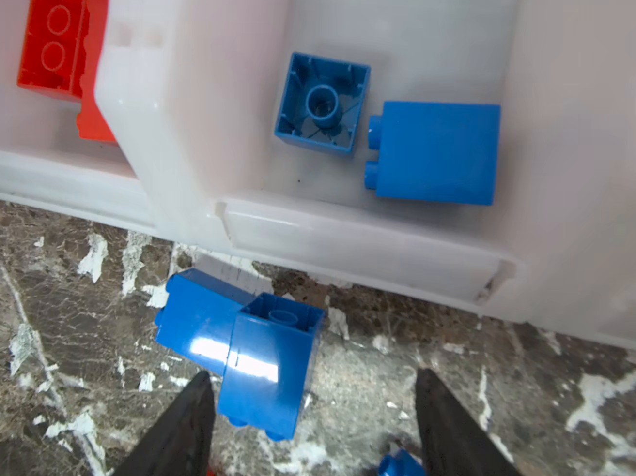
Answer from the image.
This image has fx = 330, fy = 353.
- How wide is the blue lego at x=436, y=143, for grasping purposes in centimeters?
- Roughly 4 centimeters.
